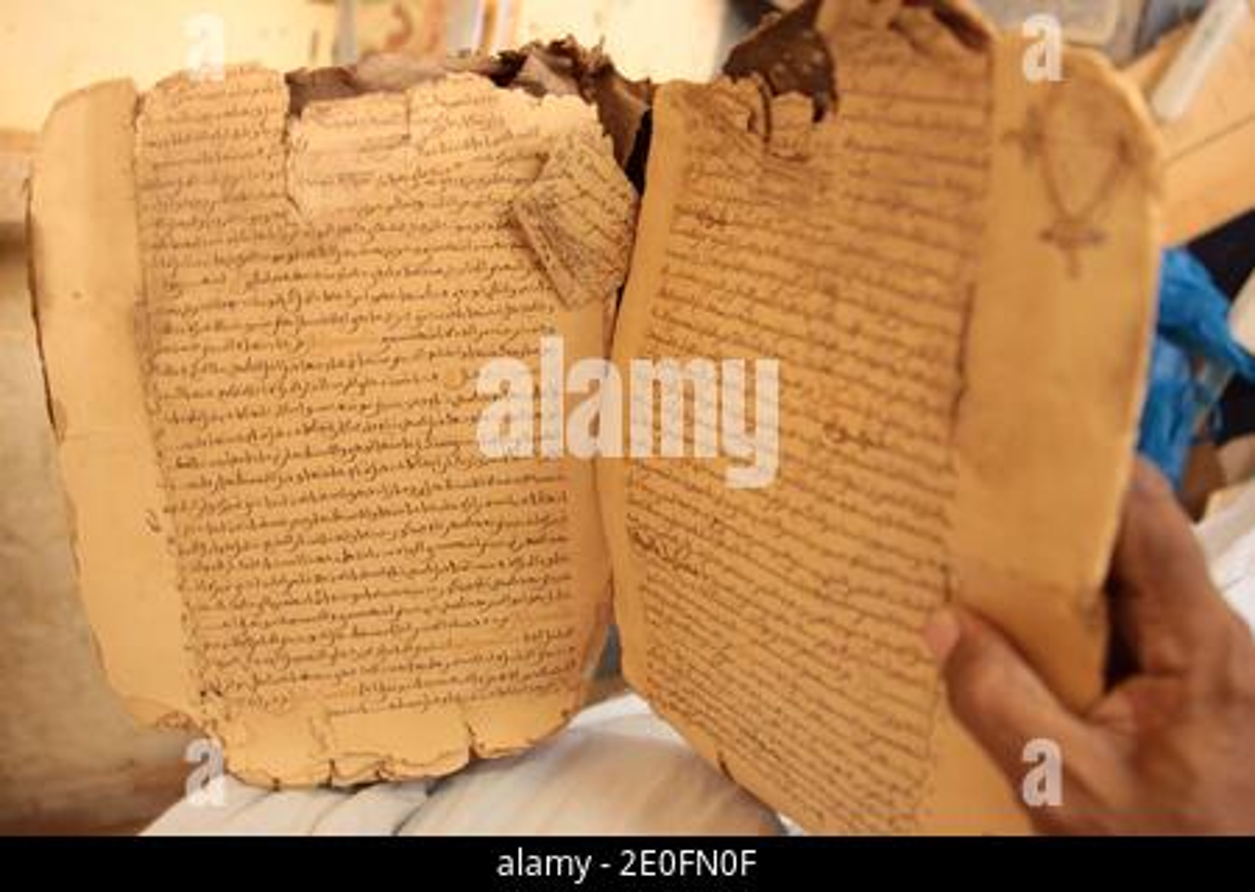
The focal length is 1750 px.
Give me the range from the camera to the damaged page corner @ (581, 218).
529 mm
At what distance from the camera does the aged parchment page @ (319, 413) appear?
536 mm
How far apart are the damaged page corner @ (581, 218) and the aged parchment page @ (319, 413) in real space, point to point?
100 mm
